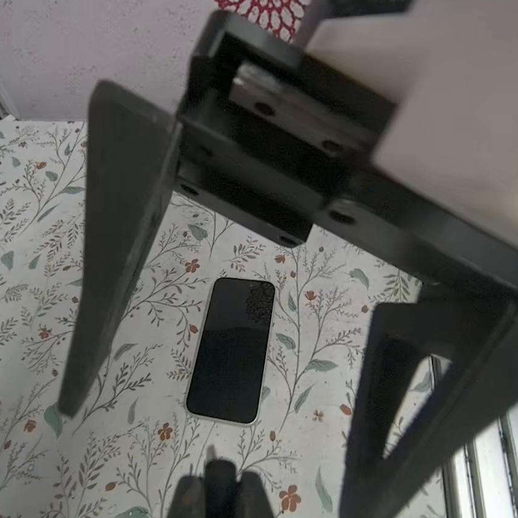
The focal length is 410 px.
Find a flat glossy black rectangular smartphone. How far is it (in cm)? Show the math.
Location: (233, 350)
Opposite edges: (220, 420), (242, 279)
Size in pixels = sqrt((242 - 220)^2 + (420 - 279)^2) = 143 px
Actual size: about 14.5 cm
Depth = focal length * actual size / size in pixels = 410 * 14.5 / 143 = 41.6 cm
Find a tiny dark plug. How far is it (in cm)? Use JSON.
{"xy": [219, 495], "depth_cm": 8.6}
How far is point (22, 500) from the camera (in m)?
0.366
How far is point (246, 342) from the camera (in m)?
0.419
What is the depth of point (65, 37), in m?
0.666
